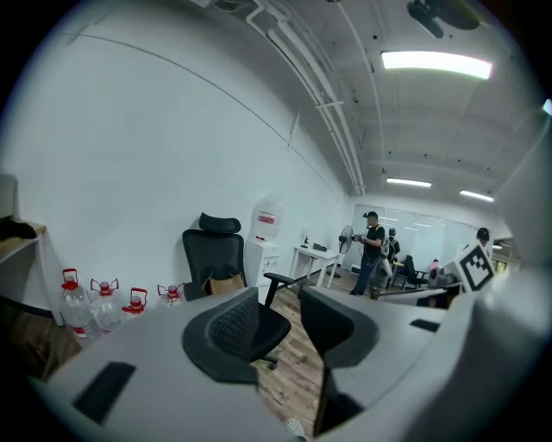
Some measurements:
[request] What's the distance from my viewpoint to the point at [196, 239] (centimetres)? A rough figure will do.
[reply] Its depth is about 89 centimetres.
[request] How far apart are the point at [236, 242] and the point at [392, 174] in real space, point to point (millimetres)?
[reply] Straight line: 5115 millimetres.
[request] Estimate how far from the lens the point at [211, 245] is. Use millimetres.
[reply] Estimated at 963 millimetres.
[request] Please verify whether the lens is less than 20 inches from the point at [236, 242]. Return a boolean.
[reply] False
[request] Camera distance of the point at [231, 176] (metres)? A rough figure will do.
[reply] It's about 1.13 metres away.
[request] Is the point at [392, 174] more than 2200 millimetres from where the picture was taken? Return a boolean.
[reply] True
